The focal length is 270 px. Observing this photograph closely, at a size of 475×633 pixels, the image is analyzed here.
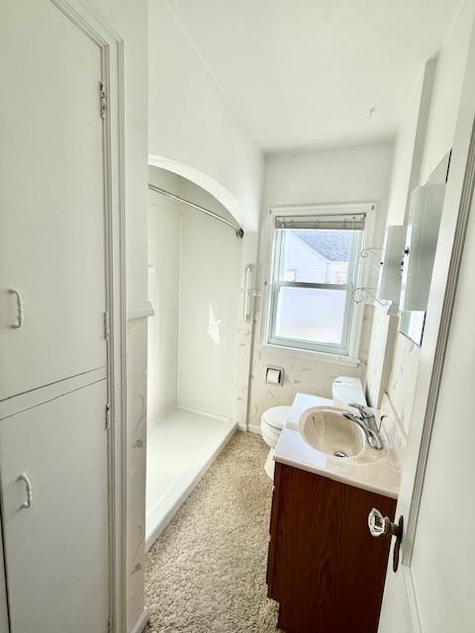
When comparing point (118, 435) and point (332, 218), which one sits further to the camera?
point (332, 218)

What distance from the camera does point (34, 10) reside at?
0.61 metres

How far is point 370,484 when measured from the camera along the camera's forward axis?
1032mm

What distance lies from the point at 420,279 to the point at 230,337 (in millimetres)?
2013

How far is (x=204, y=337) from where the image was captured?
2.93 metres

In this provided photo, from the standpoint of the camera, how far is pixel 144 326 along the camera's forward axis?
1081 millimetres

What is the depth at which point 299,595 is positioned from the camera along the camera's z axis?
119cm

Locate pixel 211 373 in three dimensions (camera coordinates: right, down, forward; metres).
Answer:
(-0.28, 0.61, 2.95)

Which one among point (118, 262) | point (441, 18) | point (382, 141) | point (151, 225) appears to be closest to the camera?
point (118, 262)

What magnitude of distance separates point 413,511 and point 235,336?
2242 mm

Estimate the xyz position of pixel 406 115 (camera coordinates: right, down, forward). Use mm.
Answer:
(1034, -1234, 1677)

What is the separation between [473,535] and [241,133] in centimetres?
226

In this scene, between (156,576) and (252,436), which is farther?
(252,436)

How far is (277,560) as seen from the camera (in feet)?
3.95

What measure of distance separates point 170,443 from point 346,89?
292 centimetres

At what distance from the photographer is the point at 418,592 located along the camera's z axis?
52 cm

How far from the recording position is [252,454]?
2443mm

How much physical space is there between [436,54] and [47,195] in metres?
1.80

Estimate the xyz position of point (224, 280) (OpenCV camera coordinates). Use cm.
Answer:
(-13, -36, 276)

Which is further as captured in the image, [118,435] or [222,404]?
[222,404]

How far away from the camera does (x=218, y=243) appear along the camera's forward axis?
8.93ft

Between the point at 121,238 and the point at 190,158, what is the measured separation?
2.36ft

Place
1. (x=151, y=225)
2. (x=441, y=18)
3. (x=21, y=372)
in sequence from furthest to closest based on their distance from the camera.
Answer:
(x=151, y=225), (x=441, y=18), (x=21, y=372)
